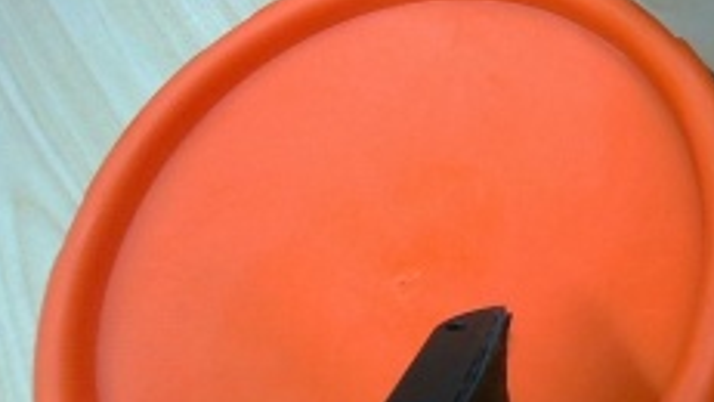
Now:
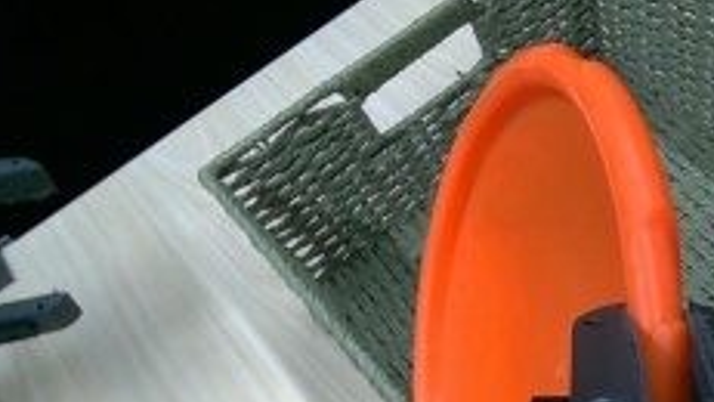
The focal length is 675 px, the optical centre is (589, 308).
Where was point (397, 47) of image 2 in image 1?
out of view
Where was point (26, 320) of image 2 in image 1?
out of view
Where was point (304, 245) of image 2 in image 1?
out of view
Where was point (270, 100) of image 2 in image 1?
out of view
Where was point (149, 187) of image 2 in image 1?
out of view
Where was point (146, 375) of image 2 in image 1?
out of view
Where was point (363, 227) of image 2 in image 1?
out of view
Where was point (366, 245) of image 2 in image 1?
out of view
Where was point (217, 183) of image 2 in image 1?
out of view
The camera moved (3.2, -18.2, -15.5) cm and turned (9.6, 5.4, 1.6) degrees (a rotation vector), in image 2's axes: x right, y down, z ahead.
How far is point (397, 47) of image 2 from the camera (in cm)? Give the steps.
In image 1: out of view, so can't triangulate
Depth by eye ≈ 35.8 cm
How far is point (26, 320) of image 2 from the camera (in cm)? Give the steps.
In image 1: out of view, so can't triangulate
Depth by eye ≈ 32.6 cm
